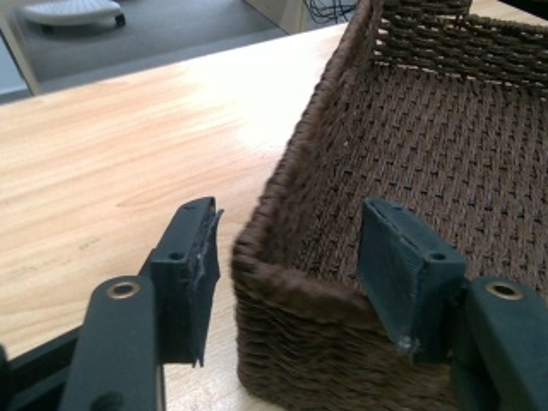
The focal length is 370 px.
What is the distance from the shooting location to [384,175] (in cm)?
30.4

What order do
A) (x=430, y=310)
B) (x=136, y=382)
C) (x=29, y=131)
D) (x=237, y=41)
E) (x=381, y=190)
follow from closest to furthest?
(x=136, y=382) < (x=430, y=310) < (x=381, y=190) < (x=29, y=131) < (x=237, y=41)

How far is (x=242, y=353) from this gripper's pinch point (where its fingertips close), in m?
0.088

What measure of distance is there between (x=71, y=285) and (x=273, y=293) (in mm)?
167

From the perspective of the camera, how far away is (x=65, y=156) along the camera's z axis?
30.5cm

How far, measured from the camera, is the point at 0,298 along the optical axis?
22.0 centimetres

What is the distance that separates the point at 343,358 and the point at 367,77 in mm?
309

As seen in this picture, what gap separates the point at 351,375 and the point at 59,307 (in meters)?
0.178

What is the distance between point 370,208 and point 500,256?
0.697 ft

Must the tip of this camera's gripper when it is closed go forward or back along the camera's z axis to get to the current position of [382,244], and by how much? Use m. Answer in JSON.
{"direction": "back", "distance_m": 0.023}

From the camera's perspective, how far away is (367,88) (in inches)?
14.85

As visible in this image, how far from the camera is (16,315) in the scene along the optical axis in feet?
0.703

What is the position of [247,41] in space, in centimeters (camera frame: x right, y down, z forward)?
(-12.0, -73.0, 164.4)

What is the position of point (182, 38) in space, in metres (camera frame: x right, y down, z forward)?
(-0.410, -0.746, 1.623)

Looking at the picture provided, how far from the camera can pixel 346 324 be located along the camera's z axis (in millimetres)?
118

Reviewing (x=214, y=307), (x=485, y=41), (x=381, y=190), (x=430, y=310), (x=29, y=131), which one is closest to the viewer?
(x=430, y=310)

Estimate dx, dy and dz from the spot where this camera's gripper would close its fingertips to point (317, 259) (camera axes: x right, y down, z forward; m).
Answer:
(0.026, 0.029, 0.136)

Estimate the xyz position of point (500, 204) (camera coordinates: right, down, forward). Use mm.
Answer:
(171, -1, 291)

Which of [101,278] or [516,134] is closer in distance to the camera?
[101,278]

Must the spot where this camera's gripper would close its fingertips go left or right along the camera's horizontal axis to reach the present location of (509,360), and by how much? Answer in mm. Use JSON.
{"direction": "right", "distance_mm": 29}

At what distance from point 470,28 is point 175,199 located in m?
0.326

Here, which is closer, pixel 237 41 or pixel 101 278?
pixel 101 278

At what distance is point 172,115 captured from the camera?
35.4 cm

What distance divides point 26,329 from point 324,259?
18.9cm

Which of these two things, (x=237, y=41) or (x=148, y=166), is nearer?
(x=148, y=166)

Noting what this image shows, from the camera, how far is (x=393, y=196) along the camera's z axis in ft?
0.956

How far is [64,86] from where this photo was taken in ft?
4.342
